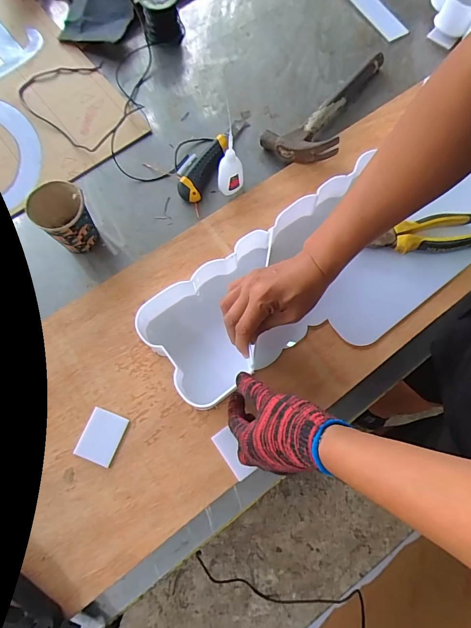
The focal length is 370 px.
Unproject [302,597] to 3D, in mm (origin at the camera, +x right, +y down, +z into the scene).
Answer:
(194, 820, 1058)

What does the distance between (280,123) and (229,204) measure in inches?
7.94

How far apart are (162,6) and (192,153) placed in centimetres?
28.9

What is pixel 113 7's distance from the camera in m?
0.688

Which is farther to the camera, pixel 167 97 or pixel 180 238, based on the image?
pixel 167 97

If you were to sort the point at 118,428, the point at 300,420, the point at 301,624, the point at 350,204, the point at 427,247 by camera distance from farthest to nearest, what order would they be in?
the point at 301,624 > the point at 427,247 > the point at 118,428 > the point at 350,204 > the point at 300,420

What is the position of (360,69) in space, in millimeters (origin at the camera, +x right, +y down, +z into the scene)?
(232, -454, 679)

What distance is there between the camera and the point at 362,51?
0.706 metres

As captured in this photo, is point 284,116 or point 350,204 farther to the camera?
point 284,116

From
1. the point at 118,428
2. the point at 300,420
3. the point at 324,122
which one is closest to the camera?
the point at 300,420

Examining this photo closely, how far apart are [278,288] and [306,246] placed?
68 mm

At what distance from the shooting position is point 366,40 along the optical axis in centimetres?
72.0

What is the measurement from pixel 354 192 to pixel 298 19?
0.572m

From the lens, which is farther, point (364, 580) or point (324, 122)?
point (364, 580)

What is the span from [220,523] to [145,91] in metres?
0.713

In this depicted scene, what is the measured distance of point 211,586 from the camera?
3.537 feet

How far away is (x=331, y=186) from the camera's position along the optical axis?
550 millimetres

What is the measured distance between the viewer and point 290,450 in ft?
1.185

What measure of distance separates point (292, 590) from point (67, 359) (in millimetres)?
1015

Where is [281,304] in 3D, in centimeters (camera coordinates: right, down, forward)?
(5.3, -1.1, 42.0)

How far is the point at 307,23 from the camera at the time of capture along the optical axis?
723 millimetres

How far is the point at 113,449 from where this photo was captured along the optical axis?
1.558ft

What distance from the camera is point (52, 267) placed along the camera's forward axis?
57.7cm
